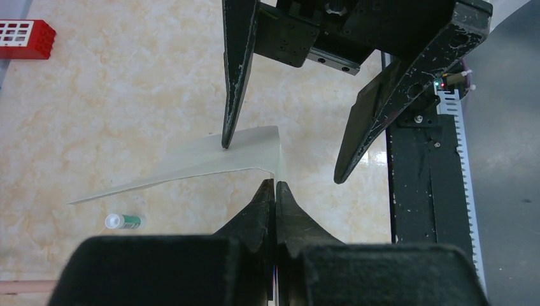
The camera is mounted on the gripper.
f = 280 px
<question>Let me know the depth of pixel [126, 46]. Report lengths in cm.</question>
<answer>The camera is 52.7cm from pixel [126, 46].</answer>
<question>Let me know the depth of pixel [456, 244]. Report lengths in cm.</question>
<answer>The camera is 41.8cm from pixel [456, 244].</answer>
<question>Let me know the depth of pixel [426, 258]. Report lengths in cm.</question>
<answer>The camera is 3.2cm from pixel [426, 258].</answer>
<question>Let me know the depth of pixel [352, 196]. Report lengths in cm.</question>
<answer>The camera is 44.6cm from pixel [352, 196].</answer>
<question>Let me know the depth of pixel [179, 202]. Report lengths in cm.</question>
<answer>The camera is 44.5cm from pixel [179, 202].</answer>
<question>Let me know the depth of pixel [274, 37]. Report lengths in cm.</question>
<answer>The camera is 18.7cm from pixel [274, 37].</answer>
